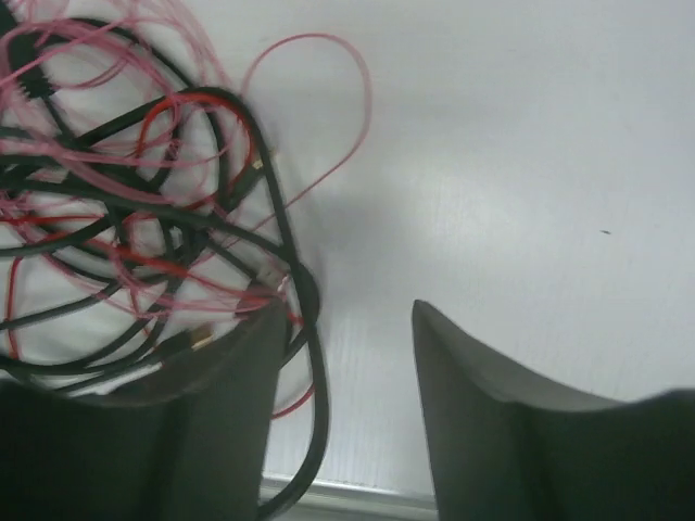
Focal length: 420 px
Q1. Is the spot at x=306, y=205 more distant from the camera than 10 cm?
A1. yes

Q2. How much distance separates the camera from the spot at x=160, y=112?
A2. The depth is 23.2 cm.

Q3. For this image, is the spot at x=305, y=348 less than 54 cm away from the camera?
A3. yes

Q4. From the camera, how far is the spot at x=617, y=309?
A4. Approximately 24.5 cm.

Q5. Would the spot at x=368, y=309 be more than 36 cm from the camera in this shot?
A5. no

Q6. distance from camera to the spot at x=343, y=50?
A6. Approximately 22.5 cm.

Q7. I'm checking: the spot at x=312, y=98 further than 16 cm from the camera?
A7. yes

